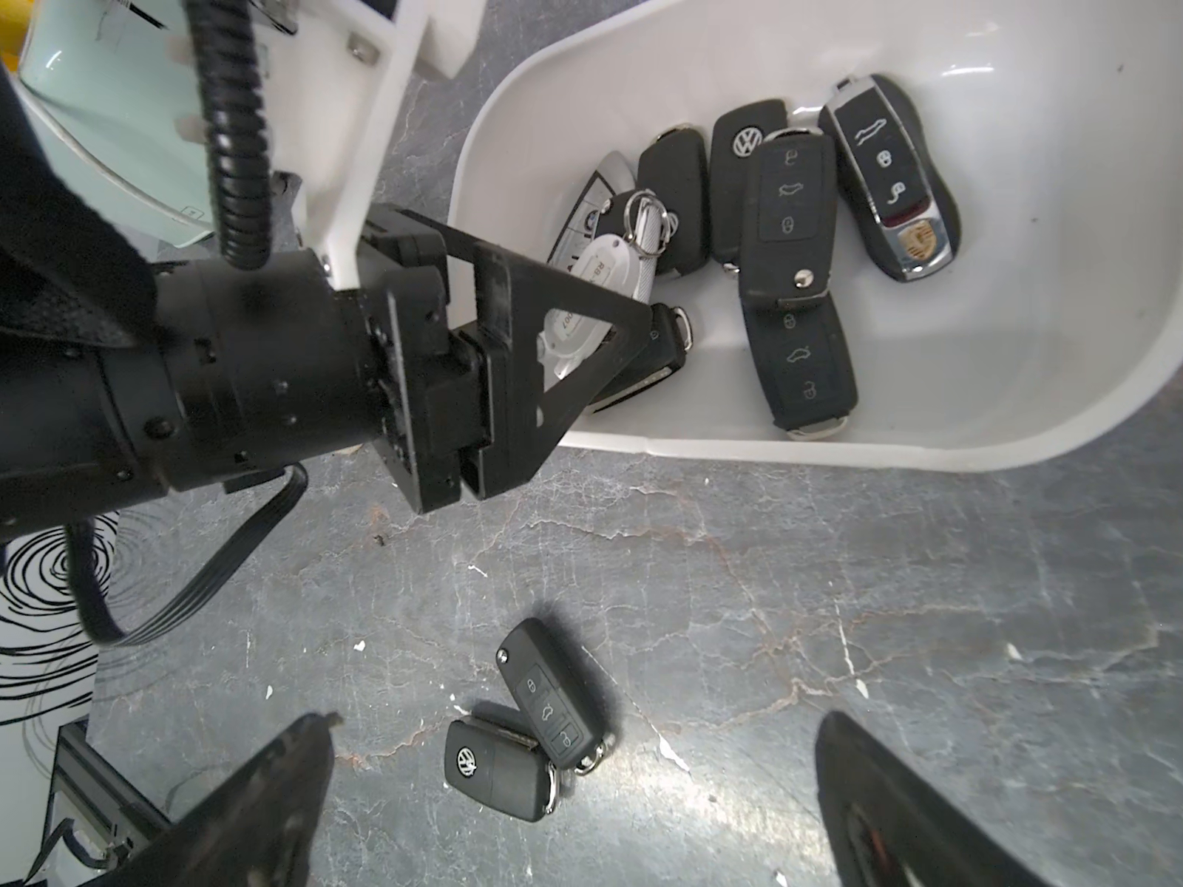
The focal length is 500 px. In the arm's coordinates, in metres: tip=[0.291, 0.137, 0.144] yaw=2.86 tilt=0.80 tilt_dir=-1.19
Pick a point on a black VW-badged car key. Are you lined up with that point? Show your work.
Black VW-badged car key: pixel (739, 131)
Spot straight below the gripper: (751, 613)
Error right in the picture ≈ 0.007 m (measured parallel to the ground, though from here the point appears left of the landing spot)
Error up in the picture ≈ 0.193 m
Picture right, in the arm's axes = (cos(yaw), sin(yaw)) = (cos(2.86), sin(2.86)) = (-0.961, 0.278)
Picture up, in the arm's axes = (-sin(yaw), cos(yaw)) = (-0.278, -0.961)
Move = error right × picture right + error up × picture up = 0.007 × (-0.961, 0.278) + 0.193 × (-0.278, -0.961) = (-0.060, -0.184) m
Target = tip + move = (0.291, 0.137) + (-0.060, -0.184) = (0.231, -0.047) m
Distance to move = √((-0.060)² + (-0.184)²) = 0.194 m
Lined up (within 0.02 m)? 0.194 ≥ 0.02, so no
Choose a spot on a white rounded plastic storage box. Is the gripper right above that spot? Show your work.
White rounded plastic storage box: pixel (1070, 100)
Spot straight below the gripper: (751, 613)
Error right in the picture ≈ 0.111 m
Error up in the picture ≈ 0.165 m
Picture right, in the arm's axes = (cos(yaw), sin(yaw)) = (cos(2.86), sin(2.86)) = (-0.961, 0.278)
Picture up, in the arm's axes = (-sin(yaw), cos(yaw)) = (-0.278, -0.961)
Move = error right × picture right + error up × picture up = 0.111 × (-0.961, 0.278) + 0.165 × (-0.278, -0.961) = (-0.153, -0.128) m
Target = tip + move = (0.291, 0.137) + (-0.153, -0.128) = (0.138, 0.009) m
Distance to move = √((-0.153)² + (-0.128)²) = 0.199 m
Lined up (within 0.02 m)? 0.199 ≥ 0.02, so no
